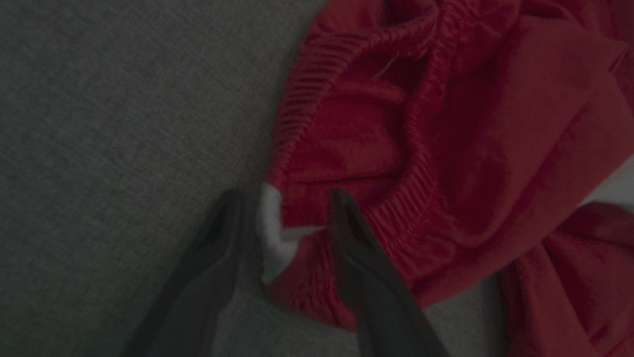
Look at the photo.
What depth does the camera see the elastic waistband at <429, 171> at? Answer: The z-distance from the camera to the elastic waistband at <429, 171> is 0.132 metres.
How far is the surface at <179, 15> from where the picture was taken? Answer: The z-distance from the camera to the surface at <179, 15> is 0.095 metres.
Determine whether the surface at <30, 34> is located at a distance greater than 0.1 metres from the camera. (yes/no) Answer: no
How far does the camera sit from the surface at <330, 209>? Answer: The surface at <330, 209> is at a depth of 0.100 metres.
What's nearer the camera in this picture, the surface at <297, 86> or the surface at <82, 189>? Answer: For the surface at <297, 86> versus the surface at <82, 189>, closer to the camera is the surface at <82, 189>.
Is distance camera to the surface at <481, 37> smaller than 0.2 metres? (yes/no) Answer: yes
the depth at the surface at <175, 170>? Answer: The camera's distance to the surface at <175, 170> comes out to 0.087 metres.
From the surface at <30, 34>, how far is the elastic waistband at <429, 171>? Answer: Straight-line distance, the surface at <30, 34> to the elastic waistband at <429, 171>: 0.122 metres.
